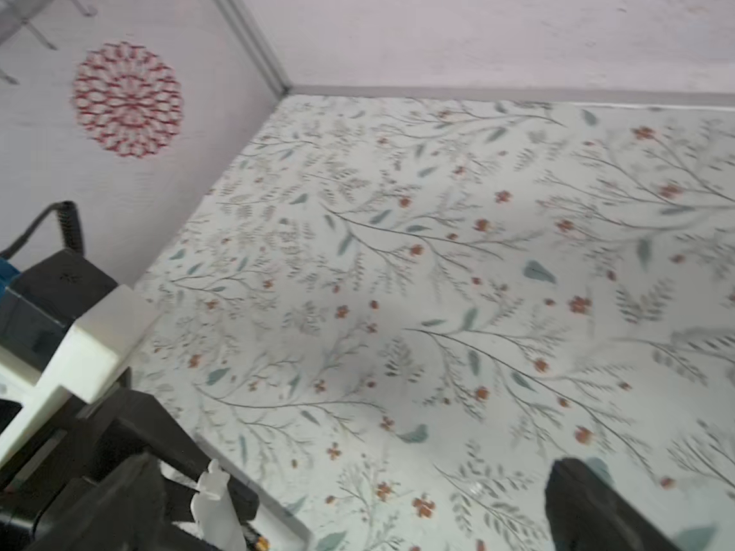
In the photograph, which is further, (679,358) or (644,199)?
(644,199)

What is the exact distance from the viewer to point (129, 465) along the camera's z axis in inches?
3.52

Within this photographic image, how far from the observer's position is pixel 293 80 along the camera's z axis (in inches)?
33.05

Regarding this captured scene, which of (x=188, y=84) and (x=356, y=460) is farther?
(x=188, y=84)

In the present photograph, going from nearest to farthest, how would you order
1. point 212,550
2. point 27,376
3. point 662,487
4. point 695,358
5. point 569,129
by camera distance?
point 27,376 → point 212,550 → point 662,487 → point 695,358 → point 569,129

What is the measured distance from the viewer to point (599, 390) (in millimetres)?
339

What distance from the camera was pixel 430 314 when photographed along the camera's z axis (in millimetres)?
434

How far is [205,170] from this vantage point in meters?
0.813

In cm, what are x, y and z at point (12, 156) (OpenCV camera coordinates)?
(-50.8, -16.1, 58.7)

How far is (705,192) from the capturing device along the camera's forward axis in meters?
0.379

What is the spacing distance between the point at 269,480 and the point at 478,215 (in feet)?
1.070

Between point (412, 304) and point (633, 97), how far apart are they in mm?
319

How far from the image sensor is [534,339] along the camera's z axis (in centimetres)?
37.8

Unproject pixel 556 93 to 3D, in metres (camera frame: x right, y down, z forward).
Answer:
(0.228, -0.208, 0.512)

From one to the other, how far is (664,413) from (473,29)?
17.92 inches

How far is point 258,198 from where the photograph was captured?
66.6 centimetres

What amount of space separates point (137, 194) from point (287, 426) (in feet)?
1.679

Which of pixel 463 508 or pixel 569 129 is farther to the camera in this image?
pixel 569 129

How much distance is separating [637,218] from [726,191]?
0.070 m

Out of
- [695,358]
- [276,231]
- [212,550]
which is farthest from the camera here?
[276,231]

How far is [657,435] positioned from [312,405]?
28.4 cm

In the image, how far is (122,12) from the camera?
633 mm

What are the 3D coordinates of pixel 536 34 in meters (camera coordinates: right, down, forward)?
(0.203, -0.275, 0.504)
